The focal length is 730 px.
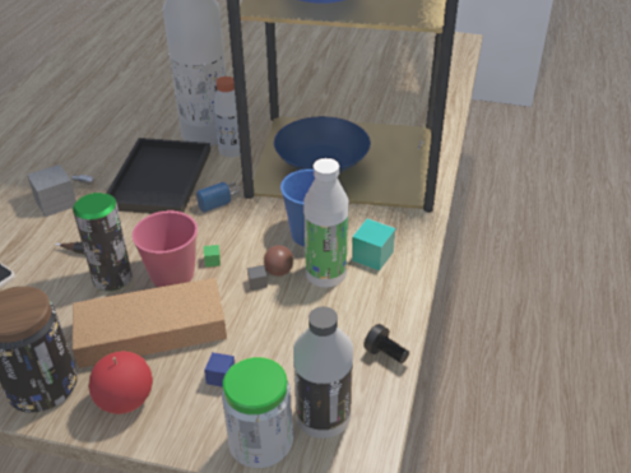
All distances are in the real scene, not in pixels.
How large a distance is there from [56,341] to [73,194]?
1.212 ft

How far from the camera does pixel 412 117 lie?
4.421ft

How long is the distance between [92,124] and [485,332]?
1.094m

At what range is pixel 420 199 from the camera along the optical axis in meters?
1.152

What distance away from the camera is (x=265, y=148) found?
126.3 cm

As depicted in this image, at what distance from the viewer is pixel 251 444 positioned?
30.39 inches

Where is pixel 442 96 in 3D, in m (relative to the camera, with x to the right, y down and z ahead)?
(0.176, -0.194, 1.000)

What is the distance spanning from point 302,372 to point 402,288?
0.928ft

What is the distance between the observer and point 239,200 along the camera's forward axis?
1.163 m

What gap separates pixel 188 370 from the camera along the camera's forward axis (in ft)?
2.984

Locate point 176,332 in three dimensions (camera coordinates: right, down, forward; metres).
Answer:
(-0.170, 0.117, 0.916)

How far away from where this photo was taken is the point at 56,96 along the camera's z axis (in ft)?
4.625

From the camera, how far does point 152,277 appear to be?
1.006 meters

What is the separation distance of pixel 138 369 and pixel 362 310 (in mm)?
301

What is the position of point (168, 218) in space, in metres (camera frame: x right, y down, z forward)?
(-0.201, -0.025, 1.021)

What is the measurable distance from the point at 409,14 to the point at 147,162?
0.513m

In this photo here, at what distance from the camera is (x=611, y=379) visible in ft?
5.768

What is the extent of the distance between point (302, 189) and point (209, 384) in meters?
0.330
